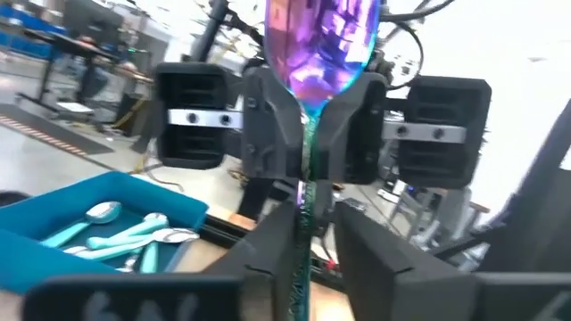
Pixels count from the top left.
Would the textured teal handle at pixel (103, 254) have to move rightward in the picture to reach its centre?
yes
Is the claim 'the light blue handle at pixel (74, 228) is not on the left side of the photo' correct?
no
